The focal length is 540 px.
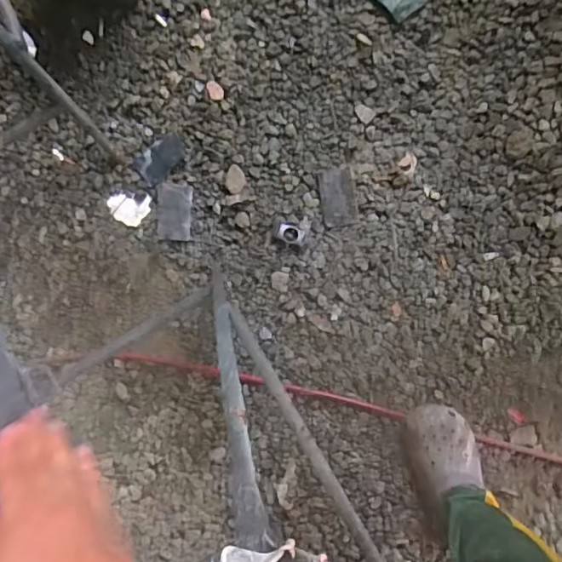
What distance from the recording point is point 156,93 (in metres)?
1.151

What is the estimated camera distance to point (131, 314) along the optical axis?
3.796ft

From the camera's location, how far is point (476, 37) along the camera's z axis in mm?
1060

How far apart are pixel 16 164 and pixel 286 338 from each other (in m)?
0.702

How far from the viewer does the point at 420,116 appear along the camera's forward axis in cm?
107.7

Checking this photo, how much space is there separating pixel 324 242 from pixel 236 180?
22.1 centimetres

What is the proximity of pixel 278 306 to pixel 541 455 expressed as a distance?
1.919 ft

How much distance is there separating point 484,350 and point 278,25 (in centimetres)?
77.7

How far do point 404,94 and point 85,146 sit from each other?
2.213 feet

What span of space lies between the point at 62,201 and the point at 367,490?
0.882 m

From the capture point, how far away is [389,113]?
3.567ft

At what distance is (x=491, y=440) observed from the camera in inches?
41.30

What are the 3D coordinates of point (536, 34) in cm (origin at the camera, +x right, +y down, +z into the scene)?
(49.3, -47.5, 104.1)

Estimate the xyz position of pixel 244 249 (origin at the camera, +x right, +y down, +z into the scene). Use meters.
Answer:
(-0.075, -0.064, 1.118)

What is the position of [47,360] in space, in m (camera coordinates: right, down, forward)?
(-0.507, 0.173, 1.173)

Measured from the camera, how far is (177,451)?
1.139m

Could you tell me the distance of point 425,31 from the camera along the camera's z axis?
1.073 metres

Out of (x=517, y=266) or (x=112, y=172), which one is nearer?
(x=517, y=266)

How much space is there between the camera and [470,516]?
894 mm

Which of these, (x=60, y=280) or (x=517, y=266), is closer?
(x=517, y=266)
